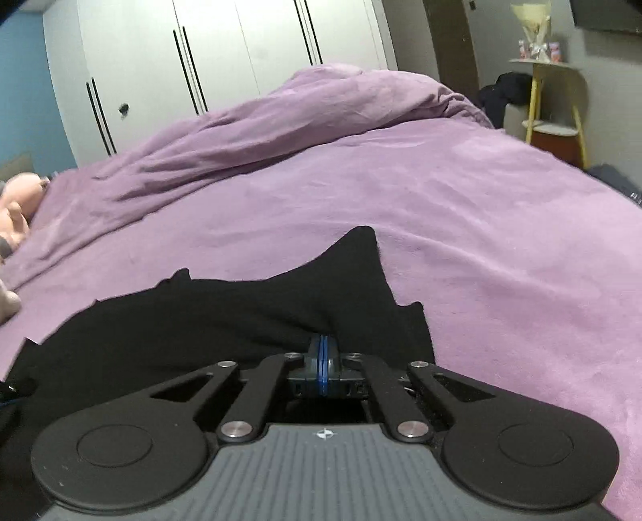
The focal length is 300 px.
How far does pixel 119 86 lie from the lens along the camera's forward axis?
1.421 metres

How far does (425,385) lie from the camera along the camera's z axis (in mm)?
75

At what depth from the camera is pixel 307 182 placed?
1.356 feet

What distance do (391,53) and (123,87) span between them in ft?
6.084

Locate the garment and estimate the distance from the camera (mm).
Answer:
(357, 273), 186 mm

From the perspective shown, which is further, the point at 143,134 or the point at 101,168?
the point at 143,134

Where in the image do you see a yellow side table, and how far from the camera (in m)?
(550, 96), 1.294 m

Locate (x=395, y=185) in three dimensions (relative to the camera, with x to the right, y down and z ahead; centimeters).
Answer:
(7.8, -9.6, 31.6)

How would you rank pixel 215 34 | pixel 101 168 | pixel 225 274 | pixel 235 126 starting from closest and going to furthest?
pixel 225 274
pixel 235 126
pixel 101 168
pixel 215 34

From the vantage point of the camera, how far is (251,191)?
1.458ft

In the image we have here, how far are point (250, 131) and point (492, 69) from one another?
8.370ft

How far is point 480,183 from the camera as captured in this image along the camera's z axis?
278mm

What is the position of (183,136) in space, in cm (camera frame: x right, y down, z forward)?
(-39.6, -37.9, 70.9)

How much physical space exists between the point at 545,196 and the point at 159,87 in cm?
217.7

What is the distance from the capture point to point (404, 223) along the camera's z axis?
24.2 cm

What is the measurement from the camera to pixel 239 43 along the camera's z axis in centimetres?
142.2

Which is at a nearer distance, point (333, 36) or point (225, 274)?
point (225, 274)

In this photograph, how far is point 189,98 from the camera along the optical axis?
62.42 inches

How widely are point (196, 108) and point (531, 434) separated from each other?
6.998 feet
